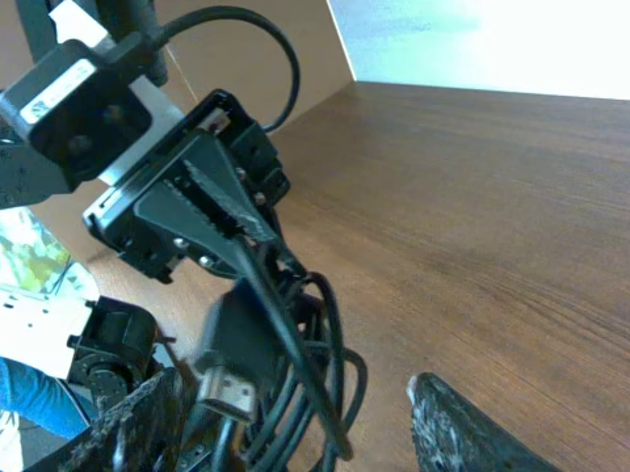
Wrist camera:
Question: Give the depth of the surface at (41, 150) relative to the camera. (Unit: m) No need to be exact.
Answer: 0.16 metres

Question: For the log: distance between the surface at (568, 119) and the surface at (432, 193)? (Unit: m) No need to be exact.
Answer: 0.24 metres

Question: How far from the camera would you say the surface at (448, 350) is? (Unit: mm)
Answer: 442 millimetres

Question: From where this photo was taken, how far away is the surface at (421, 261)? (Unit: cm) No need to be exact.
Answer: 55 centimetres

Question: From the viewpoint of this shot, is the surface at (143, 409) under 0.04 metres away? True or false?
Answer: false

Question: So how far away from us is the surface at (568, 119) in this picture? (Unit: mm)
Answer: 665 millimetres

